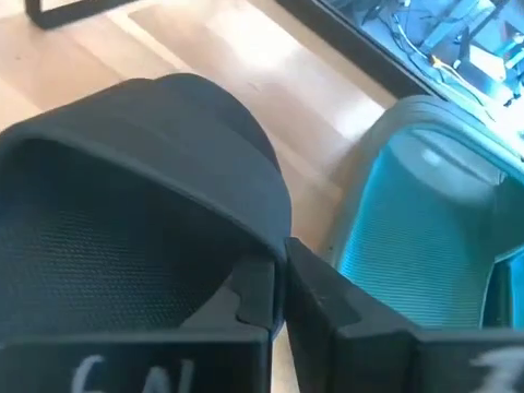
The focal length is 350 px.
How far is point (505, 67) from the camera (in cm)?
251.0
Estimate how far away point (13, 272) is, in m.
0.112
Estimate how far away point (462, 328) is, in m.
0.182
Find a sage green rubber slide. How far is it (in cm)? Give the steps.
Position in the image: (436, 222)
Endpoints: (360, 163), (501, 260)
Size in the image = sqrt((501 - 360)^2 + (260 - 163)^2) = 171 px
Actual size ≈ 10.3 cm
Distance from the camera = focal length * actual size / size in the image = 350 * 10.3 / 171 = 21.1 cm
